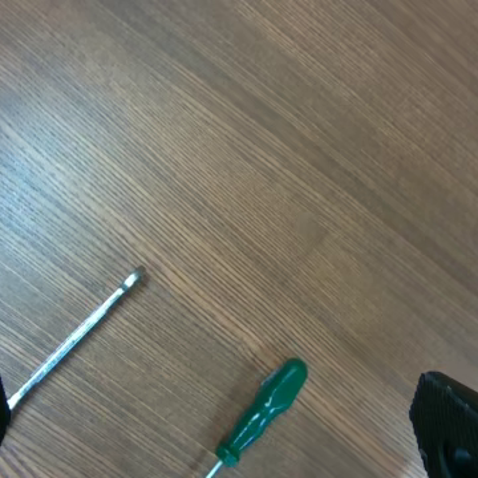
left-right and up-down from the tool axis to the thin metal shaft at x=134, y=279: 47 mm to the left; 63 mm down.
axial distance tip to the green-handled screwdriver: 122 mm.
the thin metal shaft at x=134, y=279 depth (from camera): 259 mm.
